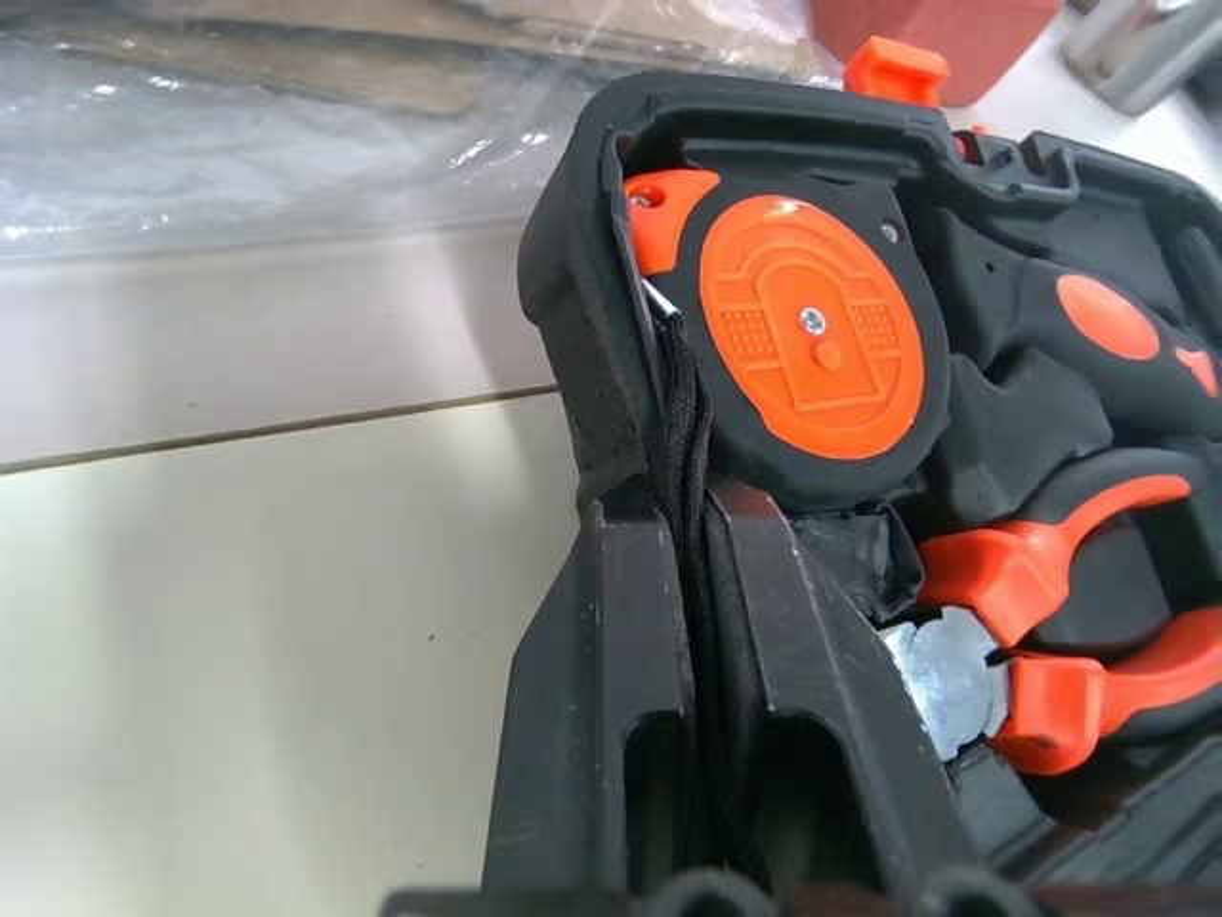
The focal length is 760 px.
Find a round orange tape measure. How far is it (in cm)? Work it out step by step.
Pixel: (804, 310)
Edge pixels: (687, 170), (902, 441)
Span in pixels = sqrt((902 - 687)**2 + (441 - 170)**2) = 346 px
Physical span ~ 5.5 cm
Distance from the camera = focal length * physical span / span in pixels = 760 * 5.5 / 346 = 12.1 cm
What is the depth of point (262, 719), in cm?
10.4
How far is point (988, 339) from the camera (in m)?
0.146
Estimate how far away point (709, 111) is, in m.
0.124
